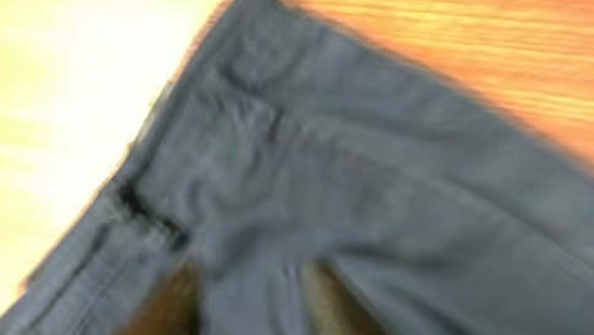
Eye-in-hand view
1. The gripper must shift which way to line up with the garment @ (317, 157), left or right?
My answer: right.
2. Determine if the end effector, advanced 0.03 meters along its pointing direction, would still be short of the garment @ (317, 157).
Yep
